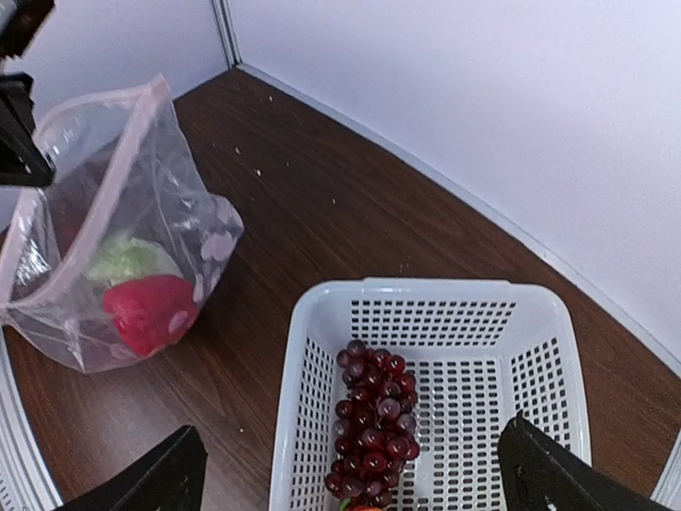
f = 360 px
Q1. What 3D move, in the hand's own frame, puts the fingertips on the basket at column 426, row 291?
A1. 7.0 cm to the right; 7.3 cm down; 21.8 cm forward

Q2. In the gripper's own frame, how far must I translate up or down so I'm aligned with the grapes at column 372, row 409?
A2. 18.1 cm down

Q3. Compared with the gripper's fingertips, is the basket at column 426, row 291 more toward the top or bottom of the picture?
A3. Top

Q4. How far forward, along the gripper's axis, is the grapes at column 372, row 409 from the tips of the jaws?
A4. 17.6 cm

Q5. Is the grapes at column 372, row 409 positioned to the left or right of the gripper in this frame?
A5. Right

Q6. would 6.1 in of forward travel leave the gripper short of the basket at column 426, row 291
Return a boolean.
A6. True

